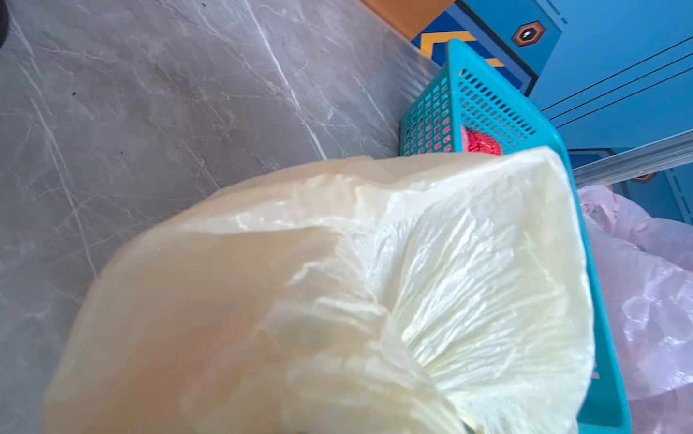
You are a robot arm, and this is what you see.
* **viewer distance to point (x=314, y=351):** 9.6cm
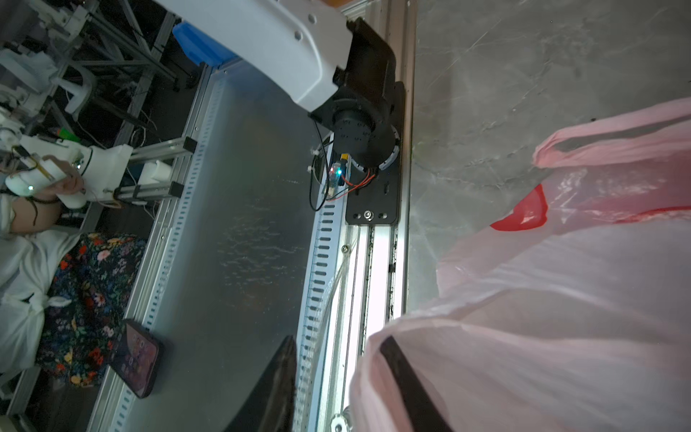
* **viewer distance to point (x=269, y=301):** 35.6cm
